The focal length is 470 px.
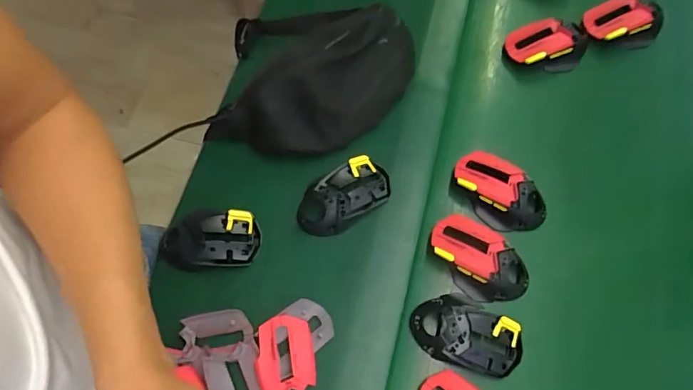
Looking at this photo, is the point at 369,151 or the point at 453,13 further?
the point at 453,13

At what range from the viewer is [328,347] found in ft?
1.686

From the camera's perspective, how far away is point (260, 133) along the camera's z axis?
584 millimetres

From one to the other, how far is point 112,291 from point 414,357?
1.104 feet

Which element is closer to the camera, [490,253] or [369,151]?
[490,253]

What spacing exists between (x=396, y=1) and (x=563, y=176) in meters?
0.379

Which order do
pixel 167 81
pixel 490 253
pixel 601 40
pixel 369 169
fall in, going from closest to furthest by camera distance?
pixel 490 253, pixel 369 169, pixel 601 40, pixel 167 81

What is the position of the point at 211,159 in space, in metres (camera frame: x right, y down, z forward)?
(-0.173, -0.045, 0.603)

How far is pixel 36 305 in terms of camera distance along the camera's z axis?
32.2 centimetres

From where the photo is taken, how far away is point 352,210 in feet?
1.801

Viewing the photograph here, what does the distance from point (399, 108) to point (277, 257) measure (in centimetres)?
24.4

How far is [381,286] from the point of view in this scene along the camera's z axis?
0.541 meters

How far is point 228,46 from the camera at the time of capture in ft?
4.661

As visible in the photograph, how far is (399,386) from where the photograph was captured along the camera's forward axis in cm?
50.3

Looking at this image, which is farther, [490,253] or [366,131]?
[366,131]

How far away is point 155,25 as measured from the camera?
151.1 centimetres

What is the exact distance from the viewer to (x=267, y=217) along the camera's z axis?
22.26 inches

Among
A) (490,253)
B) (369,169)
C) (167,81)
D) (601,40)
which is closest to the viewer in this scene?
(490,253)

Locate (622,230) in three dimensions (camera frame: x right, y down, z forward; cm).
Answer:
(35.4, 4.5, 60.3)

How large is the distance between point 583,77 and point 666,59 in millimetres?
124

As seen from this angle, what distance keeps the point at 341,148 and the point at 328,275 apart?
0.509ft

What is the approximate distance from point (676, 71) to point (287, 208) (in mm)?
570

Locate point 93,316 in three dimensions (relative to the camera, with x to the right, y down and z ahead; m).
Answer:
(-0.153, 0.073, 0.283)
